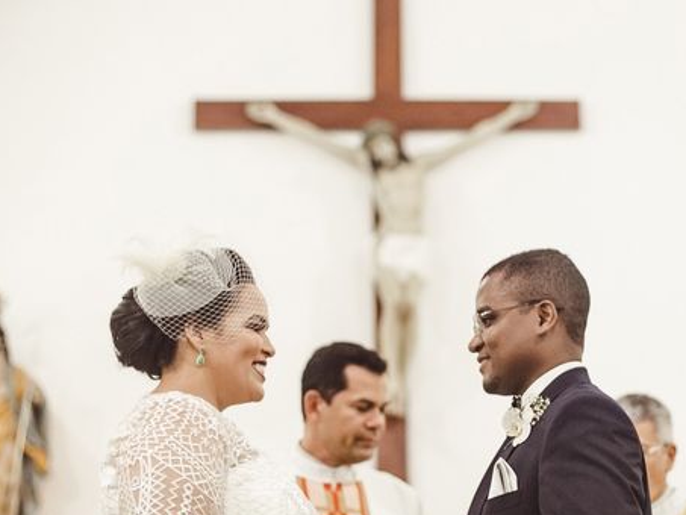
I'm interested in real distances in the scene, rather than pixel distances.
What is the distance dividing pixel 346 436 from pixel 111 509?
2.05 meters

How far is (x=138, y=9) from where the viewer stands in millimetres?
7880

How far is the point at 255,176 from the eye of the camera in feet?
24.9

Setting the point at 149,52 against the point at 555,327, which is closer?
the point at 555,327

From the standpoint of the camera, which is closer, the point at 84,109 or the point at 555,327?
the point at 555,327

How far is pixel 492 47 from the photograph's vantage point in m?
7.78

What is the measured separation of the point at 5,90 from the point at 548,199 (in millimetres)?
2740

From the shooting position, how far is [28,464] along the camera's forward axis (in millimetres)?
6912

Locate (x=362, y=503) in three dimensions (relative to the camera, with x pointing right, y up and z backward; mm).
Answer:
(69, -859, -5416)

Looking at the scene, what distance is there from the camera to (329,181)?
24.9 ft

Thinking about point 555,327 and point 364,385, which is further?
point 364,385

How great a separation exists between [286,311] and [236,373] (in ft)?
13.0

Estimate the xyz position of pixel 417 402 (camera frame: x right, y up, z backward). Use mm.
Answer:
(347, -677, -7265)

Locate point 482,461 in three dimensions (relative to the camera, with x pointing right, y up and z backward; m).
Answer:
(0.64, -0.94, -7.13)

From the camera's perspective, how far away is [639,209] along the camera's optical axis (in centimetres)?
746

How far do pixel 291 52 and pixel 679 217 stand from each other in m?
2.08

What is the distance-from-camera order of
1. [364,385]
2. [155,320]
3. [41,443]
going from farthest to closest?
[41,443] → [364,385] → [155,320]

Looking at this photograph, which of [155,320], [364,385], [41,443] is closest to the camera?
[155,320]

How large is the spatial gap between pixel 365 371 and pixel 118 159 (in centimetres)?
273

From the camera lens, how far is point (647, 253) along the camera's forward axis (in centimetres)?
739

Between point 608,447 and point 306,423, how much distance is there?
230 centimetres

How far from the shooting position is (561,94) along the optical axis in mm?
7711

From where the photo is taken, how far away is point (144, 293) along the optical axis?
3.45m
